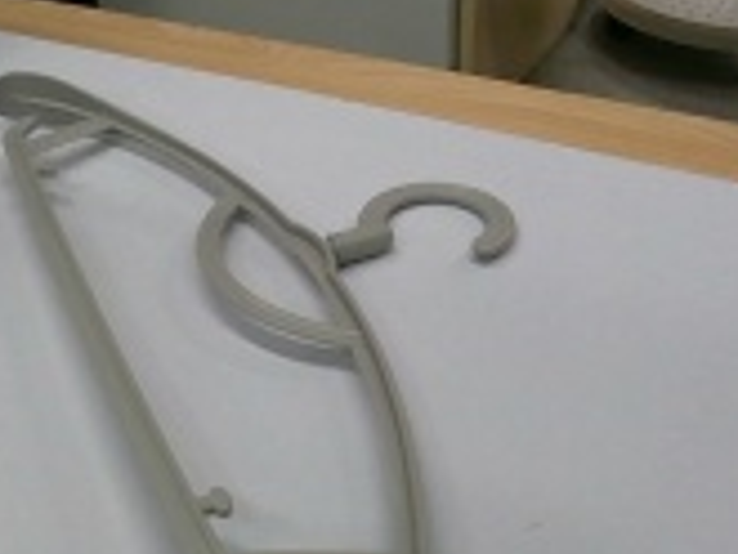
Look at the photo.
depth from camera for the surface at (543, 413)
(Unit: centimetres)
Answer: 33.1 cm
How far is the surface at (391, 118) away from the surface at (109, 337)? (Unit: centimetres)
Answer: 20.9 cm
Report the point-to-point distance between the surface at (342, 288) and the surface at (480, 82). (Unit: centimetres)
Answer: 22.6 cm
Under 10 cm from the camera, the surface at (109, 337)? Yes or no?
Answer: no
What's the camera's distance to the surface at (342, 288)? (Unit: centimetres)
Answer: 37.3 cm
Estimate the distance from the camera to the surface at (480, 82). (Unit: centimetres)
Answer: 55.5 cm
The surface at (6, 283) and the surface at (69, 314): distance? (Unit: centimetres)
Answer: 3.8 cm
